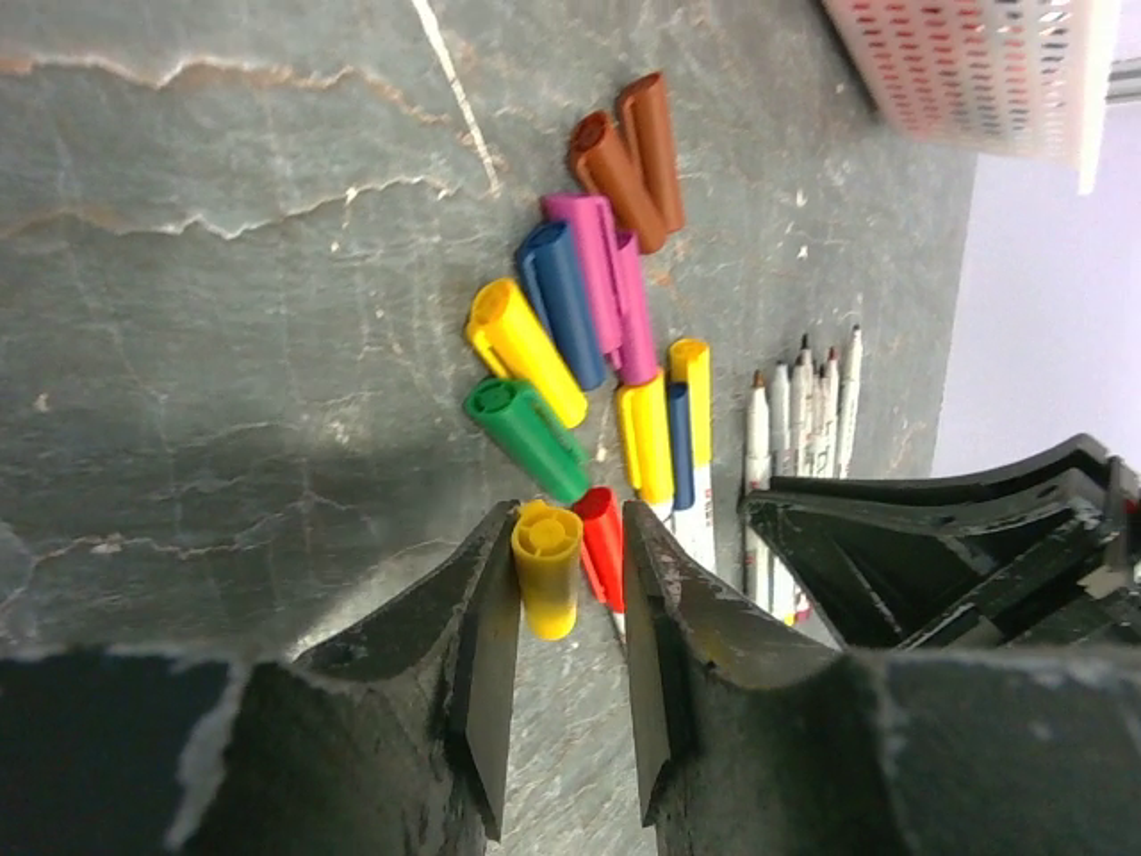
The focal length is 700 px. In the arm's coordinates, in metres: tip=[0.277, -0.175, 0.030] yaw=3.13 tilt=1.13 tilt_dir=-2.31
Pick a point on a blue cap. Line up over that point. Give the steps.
Blue cap: pixel (548, 263)
Going straight down, the gripper lands at: (487, 501)
Error right in the image ≈ 0.010 m
Error up in the image ≈ 0.055 m
Image right, in the arm's axes = (cos(yaw), sin(yaw)) = (cos(3.13), sin(3.13)) = (-1.000, 0.012)
Image up, in the arm's axes = (-sin(yaw), cos(yaw)) = (-0.012, -1.000)
Move = error right × image right + error up × image up = 0.010 × (-1.000, 0.012) + 0.055 × (-0.012, -1.000) = (-0.011, -0.055) m
New position = tip + move = (0.277, -0.175) + (-0.011, -0.055) = (0.266, -0.230) m
Length of the move = √((-0.011)² + (-0.055)²) = 0.056 m
Lined up to begin with (within 0.02 m)? 0.056 ≥ 0.02, so no
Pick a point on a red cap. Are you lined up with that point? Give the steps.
Red cap: pixel (596, 507)
Going straight down, the gripper lands at: (487, 501)
Error right in the image ≈ 0.033 m
Error up in the image ≈ -0.008 m
Image right, in the arm's axes = (cos(yaw), sin(yaw)) = (cos(3.13), sin(3.13)) = (-1.000, 0.012)
Image up, in the arm's axes = (-sin(yaw), cos(yaw)) = (-0.012, -1.000)
Move = error right × image right + error up × image up = 0.033 × (-1.000, 0.012) + (-0.008) × (-0.012, -1.000) = (-0.033, 0.008) m
New position = tip + move = (0.277, -0.175) + (-0.033, 0.008) = (0.244, -0.167) m
Length of the move = √((-0.033)² + 0.008²) = 0.034 m
Lined up (within 0.02 m)? 0.034 ≥ 0.02, so no
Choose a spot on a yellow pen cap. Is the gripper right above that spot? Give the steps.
Yellow pen cap: pixel (505, 330)
Going straight down, the gripper lands at: (487, 501)
Error right in the image ≈ -0.005 m (as if seen from straight overhead; perspective puts the point's pixel right of the landing spot)
Error up in the image ≈ 0.040 m
Image right, in the arm's axes = (cos(yaw), sin(yaw)) = (cos(3.13), sin(3.13)) = (-1.000, 0.012)
Image up, in the arm's axes = (-sin(yaw), cos(yaw)) = (-0.012, -1.000)
Move = error right × image right + error up × image up = -0.005 × (-1.000, 0.012) + 0.040 × (-0.012, -1.000) = (0.005, -0.040) m
New position = tip + move = (0.277, -0.175) + (0.005, -0.040) = (0.282, -0.215) m
Length of the move = √(0.005² + (-0.040)²) = 0.040 m
Lined up (within 0.02 m)? 0.040 ≥ 0.02, so no
